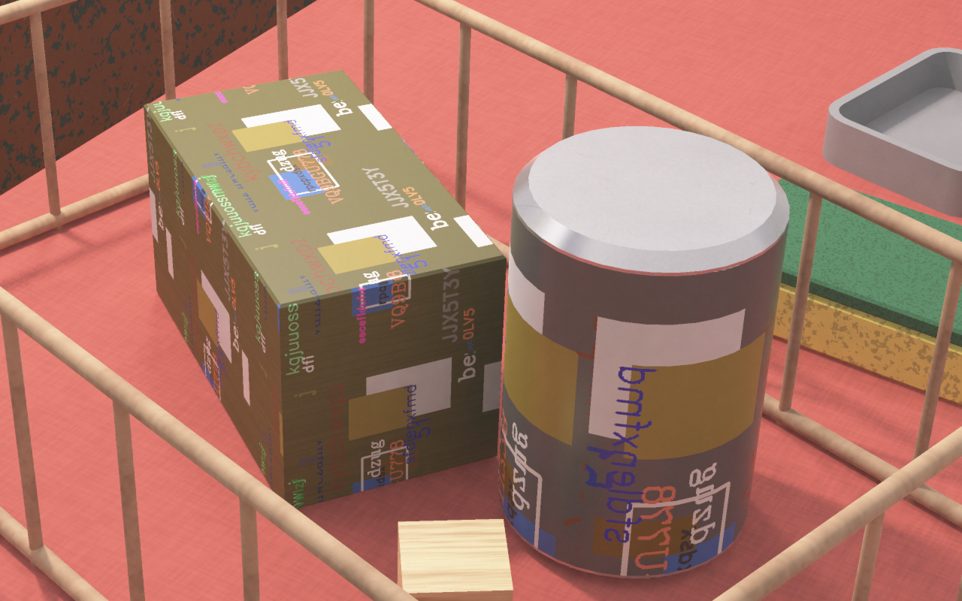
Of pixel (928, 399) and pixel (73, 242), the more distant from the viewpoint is pixel (73, 242).
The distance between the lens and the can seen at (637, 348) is 50.1 cm.
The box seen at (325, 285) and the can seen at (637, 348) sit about 9.3 cm from each other.
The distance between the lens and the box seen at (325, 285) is 53.8 cm.
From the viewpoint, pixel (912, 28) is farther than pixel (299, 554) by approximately 30.6 cm.
